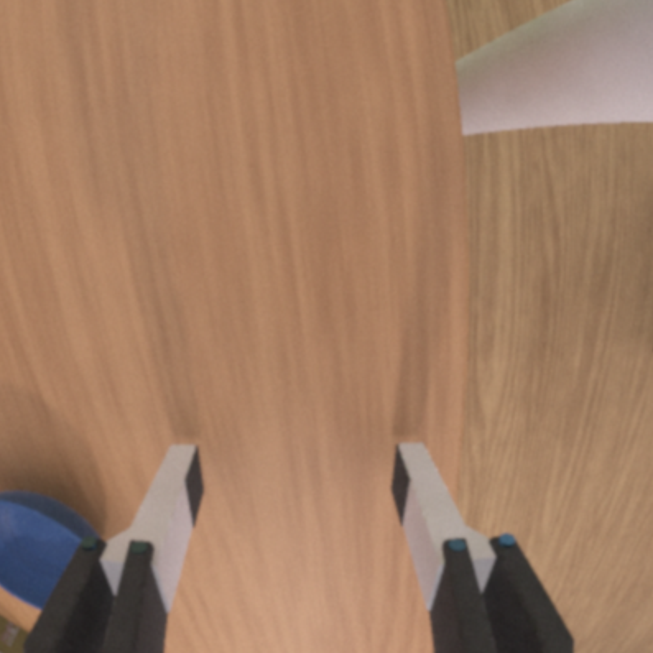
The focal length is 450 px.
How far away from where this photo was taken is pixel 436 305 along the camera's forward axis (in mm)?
154

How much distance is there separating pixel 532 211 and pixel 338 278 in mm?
1004

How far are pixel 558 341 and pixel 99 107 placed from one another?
1210mm

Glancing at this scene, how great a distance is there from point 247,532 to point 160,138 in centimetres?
16.2

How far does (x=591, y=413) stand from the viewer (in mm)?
1202

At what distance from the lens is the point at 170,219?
13.8 centimetres

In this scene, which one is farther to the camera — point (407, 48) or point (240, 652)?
point (240, 652)

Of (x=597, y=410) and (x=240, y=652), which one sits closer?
(x=240, y=652)

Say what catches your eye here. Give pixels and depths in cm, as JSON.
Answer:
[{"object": "bowl", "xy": [23, 541], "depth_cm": 17.8}]

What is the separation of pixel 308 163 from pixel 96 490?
161 mm

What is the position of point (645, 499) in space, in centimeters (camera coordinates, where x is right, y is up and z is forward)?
(125.8, -63.4, 137.5)

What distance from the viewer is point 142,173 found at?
132 mm

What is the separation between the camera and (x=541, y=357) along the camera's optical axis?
112.3 centimetres

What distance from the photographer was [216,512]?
18.0cm

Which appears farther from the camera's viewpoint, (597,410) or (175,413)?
(597,410)

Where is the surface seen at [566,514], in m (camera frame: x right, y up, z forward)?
(0.857, -0.637, 1.348)

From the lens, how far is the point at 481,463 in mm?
1230

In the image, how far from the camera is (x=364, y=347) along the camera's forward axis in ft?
0.518
